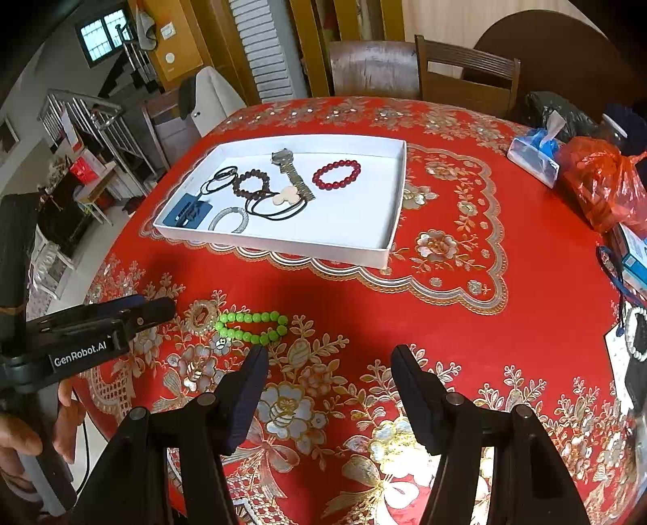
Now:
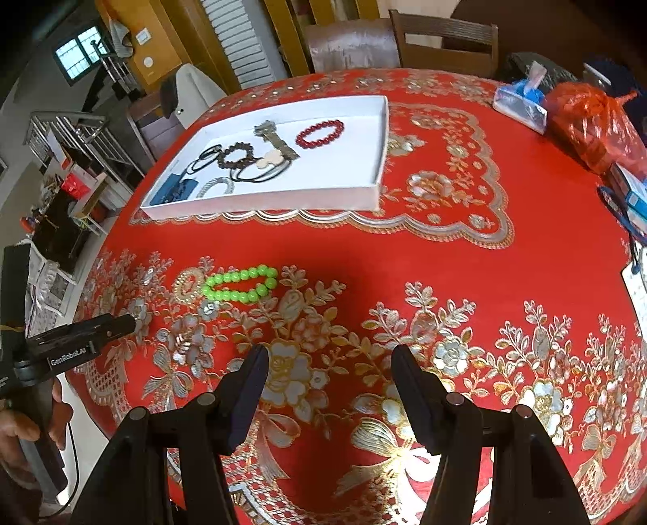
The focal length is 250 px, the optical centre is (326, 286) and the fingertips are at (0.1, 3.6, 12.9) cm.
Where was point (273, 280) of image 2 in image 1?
[284, 328]
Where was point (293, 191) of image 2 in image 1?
[308, 243]
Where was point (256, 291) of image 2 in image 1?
[268, 336]
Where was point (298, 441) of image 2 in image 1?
[296, 468]
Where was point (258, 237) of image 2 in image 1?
[270, 278]
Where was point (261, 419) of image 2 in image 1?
[266, 448]
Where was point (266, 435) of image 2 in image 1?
[269, 462]
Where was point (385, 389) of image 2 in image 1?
[375, 434]
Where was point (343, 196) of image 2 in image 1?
[354, 253]
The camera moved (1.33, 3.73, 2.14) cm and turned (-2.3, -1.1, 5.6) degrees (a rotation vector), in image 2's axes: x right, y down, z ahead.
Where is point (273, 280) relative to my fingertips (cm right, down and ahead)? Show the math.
In image 1: (284, 328)
Lens distortion: small
Corrected for the turn = (284, 328) rotated by (2.3, 1.1, -5.6) degrees = (293, 321)
Shift in y = 321 - 280 = 41 px
Pixels from centre = 321 - 286 = 35 px
Depth = (focal length · move down - pixels from centre · move ahead) / shift = (250 · 3.73 - 35 · 2.14) / 41 = (932.5 - 74.9) / 41 = 857.6 / 41 = 20.9 cm
Right of the camera = (x - centre x) · depth / focal length = (273 - 326) · 20.9 / 250 = -4.4 cm
Down from the camera = (y - centre y) · depth / focal length = (280 - 286) · 20.9 / 250 = -0.5 cm
From the fingertips = (right, down, depth) - fingertips = (-4.4, -0.5, 20.9) - (0.1, 3.6, 12.9) = (-4.5, -4.1, 8.0) cm
Is that point where the fingertips would close? no
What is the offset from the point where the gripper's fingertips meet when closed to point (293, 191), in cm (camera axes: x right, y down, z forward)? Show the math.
In image 1: (308, 243)
Lens distortion: too large to triangulate
Estimated depth ≈ 21.2 cm
Right of the camera ≈ -2.9 cm
Down from the camera ≈ -8.6 cm
From the fingertips = (right, down, depth) - fingertips = (-2.9, -8.6, 21.2) - (0.1, 3.6, 12.9) = (-3.0, -12.2, 8.3) cm
Is that point where the fingertips would close? no
